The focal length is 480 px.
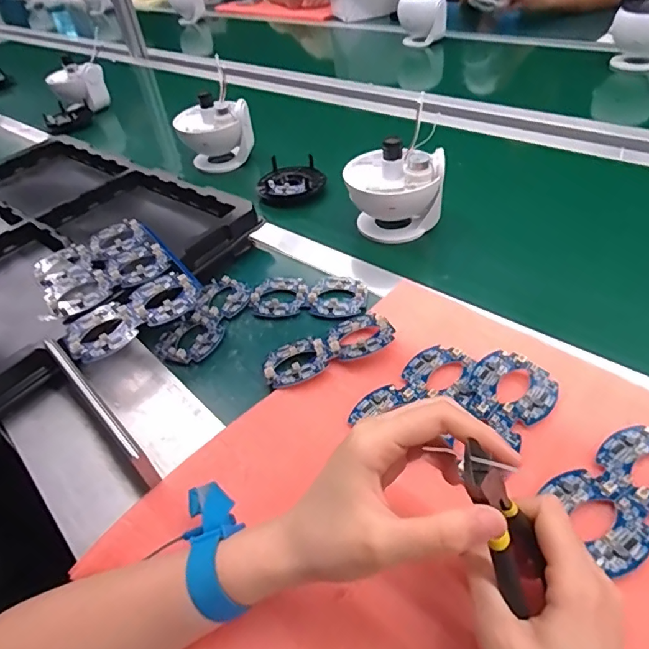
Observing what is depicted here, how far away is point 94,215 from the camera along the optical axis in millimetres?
679

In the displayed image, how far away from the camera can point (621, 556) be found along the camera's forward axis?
29.9 cm

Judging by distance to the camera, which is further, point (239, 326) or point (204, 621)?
point (239, 326)

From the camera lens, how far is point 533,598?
241 millimetres

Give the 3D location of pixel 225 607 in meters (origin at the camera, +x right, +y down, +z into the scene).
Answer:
(-0.055, 0.158, 0.268)

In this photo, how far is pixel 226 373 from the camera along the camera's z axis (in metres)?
0.471

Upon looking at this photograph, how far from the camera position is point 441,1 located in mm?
1148

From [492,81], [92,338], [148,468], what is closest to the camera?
[148,468]

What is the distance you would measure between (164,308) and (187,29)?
1.570 m

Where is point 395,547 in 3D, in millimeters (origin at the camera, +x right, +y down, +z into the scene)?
(32, 102, 219)

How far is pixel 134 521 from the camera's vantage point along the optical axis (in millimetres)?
346

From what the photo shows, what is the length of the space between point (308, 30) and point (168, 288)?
1.524 m

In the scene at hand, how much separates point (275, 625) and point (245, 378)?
0.220 m

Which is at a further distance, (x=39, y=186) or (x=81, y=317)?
(x=39, y=186)

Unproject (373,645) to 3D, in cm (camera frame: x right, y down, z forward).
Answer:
(2.9, 18.9, 28.3)

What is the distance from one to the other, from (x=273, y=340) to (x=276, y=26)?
1.620 meters

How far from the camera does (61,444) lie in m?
0.419

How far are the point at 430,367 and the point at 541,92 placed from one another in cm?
143.6

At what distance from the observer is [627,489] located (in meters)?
0.329

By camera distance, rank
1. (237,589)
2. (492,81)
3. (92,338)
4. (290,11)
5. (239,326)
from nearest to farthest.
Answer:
(237,589) → (92,338) → (239,326) → (492,81) → (290,11)

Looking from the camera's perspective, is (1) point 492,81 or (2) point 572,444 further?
(1) point 492,81

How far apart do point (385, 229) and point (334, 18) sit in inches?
45.24

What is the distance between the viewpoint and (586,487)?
13.19 inches
